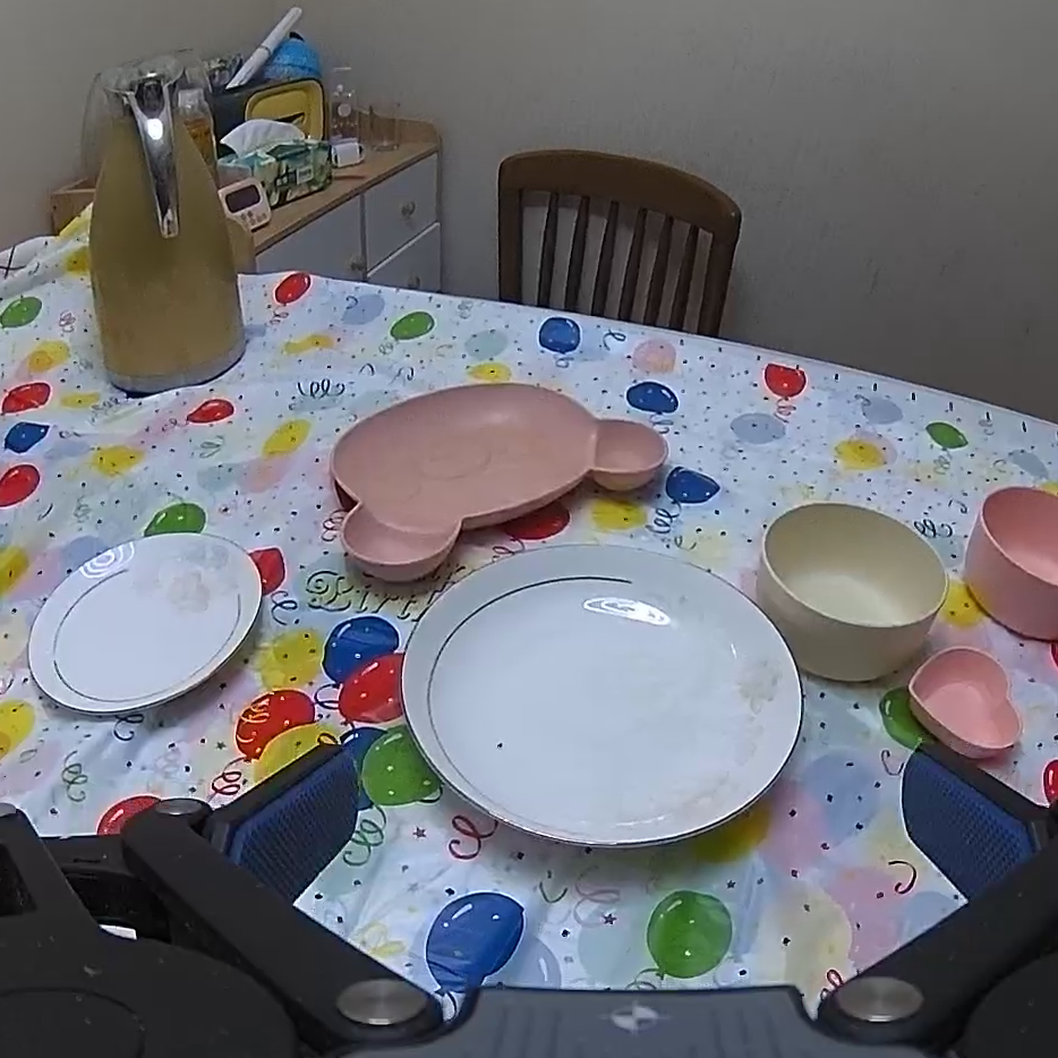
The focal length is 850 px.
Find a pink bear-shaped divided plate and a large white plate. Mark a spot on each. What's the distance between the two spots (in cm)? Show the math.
Pink bear-shaped divided plate: pixel (483, 474), depth ≈ 59.3 cm
Large white plate: pixel (602, 689), depth ≈ 44.8 cm
Gap in the image plane ≈ 15.6 cm
Depth gap = 59.3 − 44.8 = 14.5 cm
Distance = √(gap in the image plane² + depth gap²) = √(15.6² + 14.5²) = 21.3 cm
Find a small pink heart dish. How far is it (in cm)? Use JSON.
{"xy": [964, 700], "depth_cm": 46.4}
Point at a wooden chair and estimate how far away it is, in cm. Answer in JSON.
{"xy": [617, 241], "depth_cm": 138.3}
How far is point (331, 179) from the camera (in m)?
1.099
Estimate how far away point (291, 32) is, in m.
1.216
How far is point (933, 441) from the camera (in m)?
0.698
